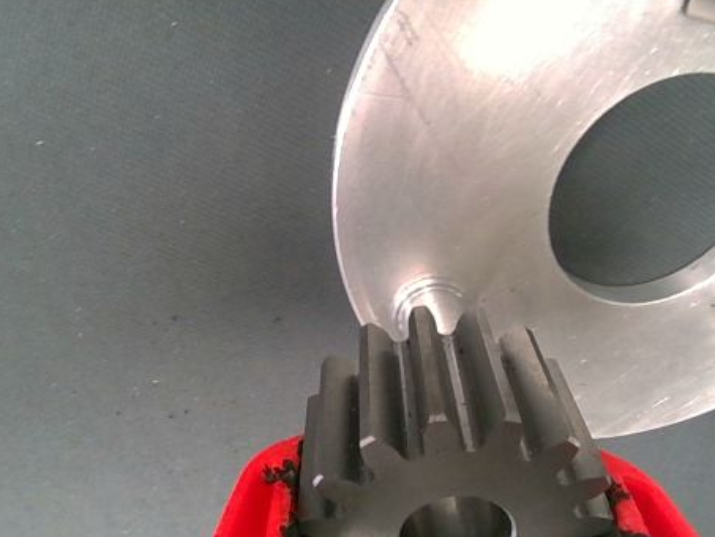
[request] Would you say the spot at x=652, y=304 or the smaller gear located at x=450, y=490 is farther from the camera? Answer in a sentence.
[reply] Of the spot at x=652, y=304 and the smaller gear located at x=450, y=490, the camera is farther from the spot at x=652, y=304.
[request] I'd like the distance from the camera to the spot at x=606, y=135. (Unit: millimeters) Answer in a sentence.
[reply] The spot at x=606, y=135 has a depth from the camera of 129 millimeters.
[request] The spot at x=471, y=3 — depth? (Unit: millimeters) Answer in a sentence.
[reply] In camera coordinates, the spot at x=471, y=3 has a depth of 110 millimeters.
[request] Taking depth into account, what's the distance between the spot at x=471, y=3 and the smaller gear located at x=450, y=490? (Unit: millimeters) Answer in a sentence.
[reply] From the spot at x=471, y=3 to the smaller gear located at x=450, y=490 it is 82 millimeters.
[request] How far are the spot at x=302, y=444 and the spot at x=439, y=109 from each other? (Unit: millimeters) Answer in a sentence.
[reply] The Euclidean distance from the spot at x=302, y=444 to the spot at x=439, y=109 measures 67 millimeters.
